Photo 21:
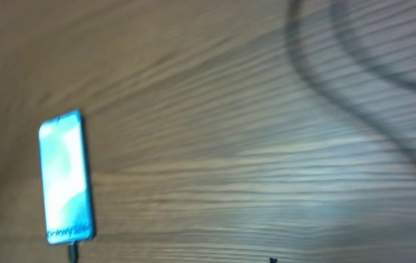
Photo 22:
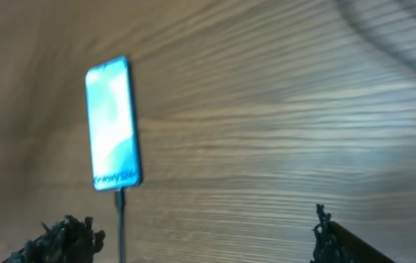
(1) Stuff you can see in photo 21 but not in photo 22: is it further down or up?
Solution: up
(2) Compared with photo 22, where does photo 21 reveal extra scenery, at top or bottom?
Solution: top
